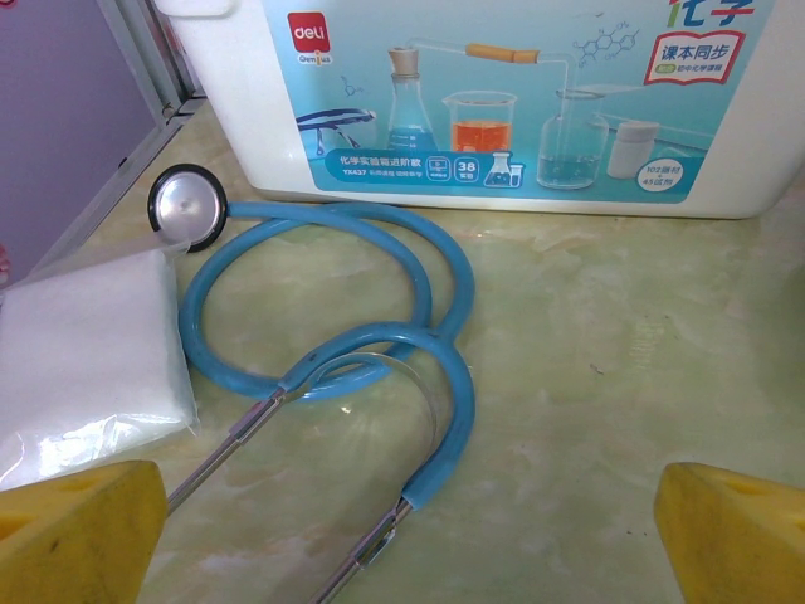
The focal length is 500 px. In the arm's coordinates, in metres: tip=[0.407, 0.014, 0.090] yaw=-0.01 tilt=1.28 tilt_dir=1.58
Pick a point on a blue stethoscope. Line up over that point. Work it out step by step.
Blue stethoscope: at (189, 208)
Spot straight below the gripper: (426, 572)
Gap right in the image ≈ -0.118 m
Gap up in the image ≈ 0.164 m
Image right, in the arm's axes = (cos(yaw), sin(yaw)) = (cos(-0.01), sin(-0.01)) = (1.000, -0.010)
Image up, in the arm's axes = (-sin(yaw), cos(yaw)) = (0.010, 1.000)
Move = gap right * image right + gap up * image up = -0.118 * (1.000, -0.010) + 0.164 * (0.010, 1.000) = (-0.116, 0.165) m
Goal = tip + move = (0.407, 0.014) + (-0.116, 0.165) = (0.291, 0.179) m
Distance to move = sqrt((-0.116)^2 + 0.165^2) = 0.202 m
Already lined up (within 0.02 m)? 0.202 >= 0.02, so no
